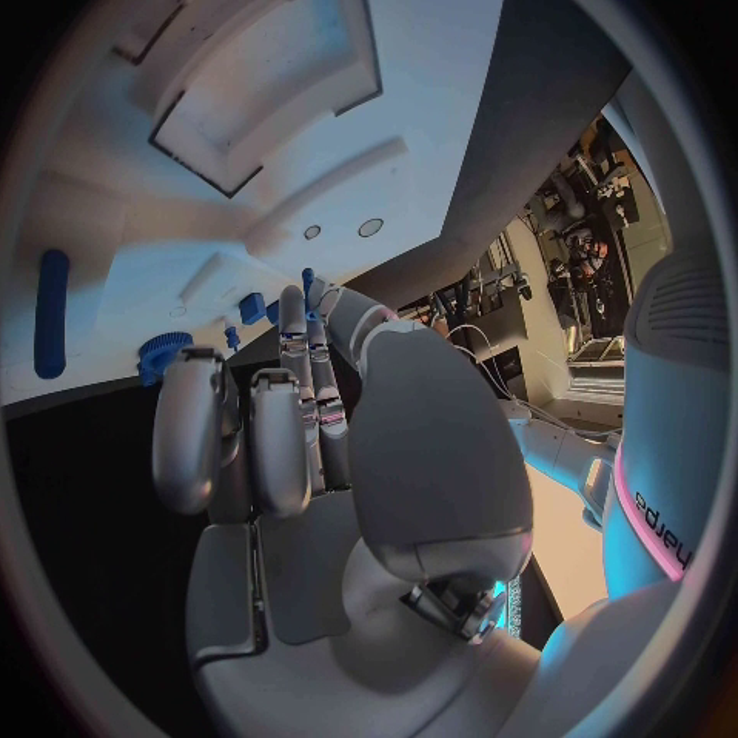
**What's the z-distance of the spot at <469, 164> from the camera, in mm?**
124

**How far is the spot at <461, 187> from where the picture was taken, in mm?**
153

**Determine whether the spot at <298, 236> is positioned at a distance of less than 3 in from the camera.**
Nope.

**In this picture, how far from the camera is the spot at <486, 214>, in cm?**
22.5

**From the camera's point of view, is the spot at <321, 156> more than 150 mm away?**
Nope.

